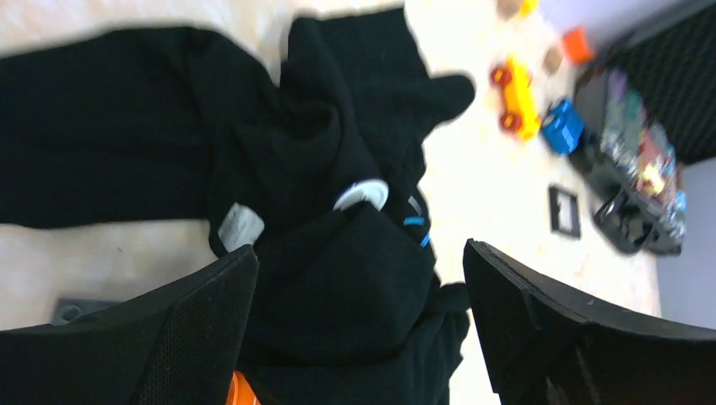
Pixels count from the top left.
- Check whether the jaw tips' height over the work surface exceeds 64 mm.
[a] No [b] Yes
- b
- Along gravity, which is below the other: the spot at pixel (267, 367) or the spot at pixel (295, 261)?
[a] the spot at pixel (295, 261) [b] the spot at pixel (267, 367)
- a
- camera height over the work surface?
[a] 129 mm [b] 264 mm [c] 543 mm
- b
